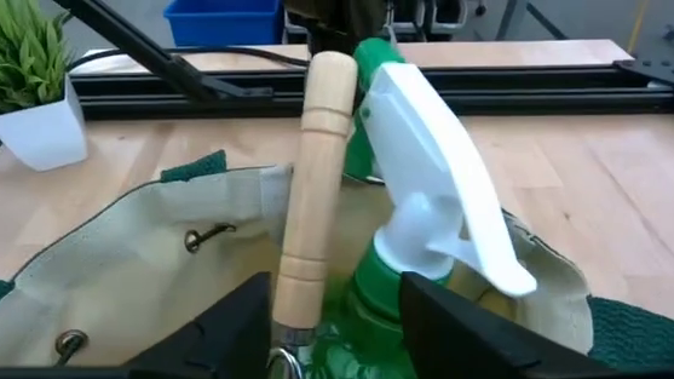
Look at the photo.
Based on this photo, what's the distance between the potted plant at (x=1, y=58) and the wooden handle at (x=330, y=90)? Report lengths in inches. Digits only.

12

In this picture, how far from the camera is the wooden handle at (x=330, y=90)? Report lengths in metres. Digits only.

0.13

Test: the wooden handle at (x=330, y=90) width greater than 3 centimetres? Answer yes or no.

no

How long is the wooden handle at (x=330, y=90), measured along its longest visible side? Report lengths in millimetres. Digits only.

95

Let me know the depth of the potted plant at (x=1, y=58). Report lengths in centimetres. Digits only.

30

